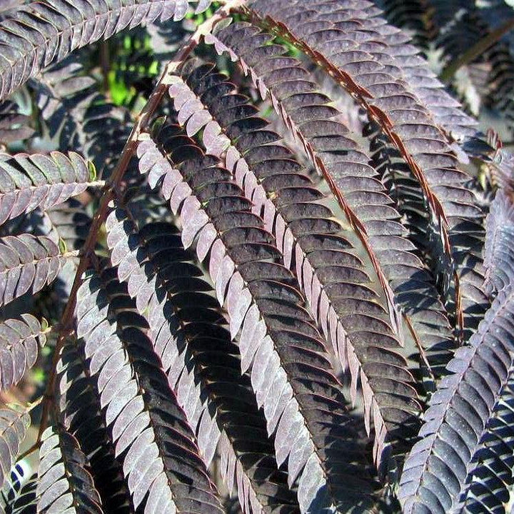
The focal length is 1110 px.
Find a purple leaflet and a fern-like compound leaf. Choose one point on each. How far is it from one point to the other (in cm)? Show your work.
Purple leaflet: pixel (267, 322), depth ≈ 25.4 cm
Fern-like compound leaf: pixel (313, 250), depth ≈ 25.8 cm
Gap across the image ≈ 2.0 cm
Depth gap = 25.8 − 25.4 = 0.4 cm
Straight-line distance = √(gap across the image² + depth gap²) = √(2.0² + 0.4²) = 2.0 cm
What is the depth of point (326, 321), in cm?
25.6
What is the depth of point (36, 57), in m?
0.276
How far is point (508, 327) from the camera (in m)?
0.268
